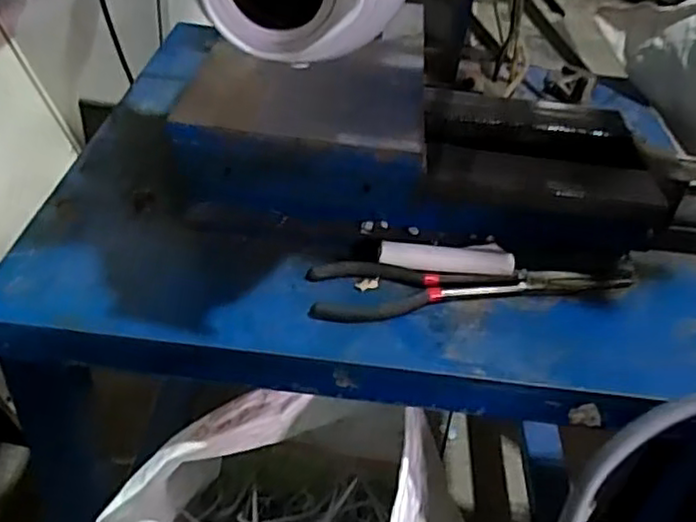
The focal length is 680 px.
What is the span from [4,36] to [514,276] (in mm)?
1109

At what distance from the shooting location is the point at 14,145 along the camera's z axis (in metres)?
1.168

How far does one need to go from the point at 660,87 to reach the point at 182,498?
77.5 centimetres

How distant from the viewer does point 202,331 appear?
0.520 meters

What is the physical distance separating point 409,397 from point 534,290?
0.148 metres

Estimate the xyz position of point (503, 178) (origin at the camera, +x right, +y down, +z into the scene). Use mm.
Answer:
(136, -72, 595)

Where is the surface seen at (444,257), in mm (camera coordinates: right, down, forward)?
(82, -3, 579)

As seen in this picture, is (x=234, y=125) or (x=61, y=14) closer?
(x=234, y=125)

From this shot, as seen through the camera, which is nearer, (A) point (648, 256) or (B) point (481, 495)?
(A) point (648, 256)

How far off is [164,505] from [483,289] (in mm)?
403

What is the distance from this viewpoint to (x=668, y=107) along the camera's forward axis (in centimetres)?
88.3

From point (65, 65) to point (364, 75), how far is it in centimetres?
92.4

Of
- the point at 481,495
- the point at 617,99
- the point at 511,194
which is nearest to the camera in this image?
the point at 511,194

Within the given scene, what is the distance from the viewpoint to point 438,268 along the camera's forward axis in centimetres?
57.3

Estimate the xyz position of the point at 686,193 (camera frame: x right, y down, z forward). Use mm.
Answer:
(295, -59, 594)

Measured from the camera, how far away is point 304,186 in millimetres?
545

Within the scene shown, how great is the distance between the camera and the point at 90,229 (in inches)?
23.11

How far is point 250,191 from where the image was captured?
55.4cm

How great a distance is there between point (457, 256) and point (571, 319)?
4.20 inches

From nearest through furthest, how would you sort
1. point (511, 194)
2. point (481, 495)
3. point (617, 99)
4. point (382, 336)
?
point (382, 336), point (511, 194), point (617, 99), point (481, 495)

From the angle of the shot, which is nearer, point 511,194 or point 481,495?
point 511,194

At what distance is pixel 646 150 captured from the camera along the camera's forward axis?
0.618 meters

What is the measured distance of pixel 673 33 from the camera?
83.9 cm
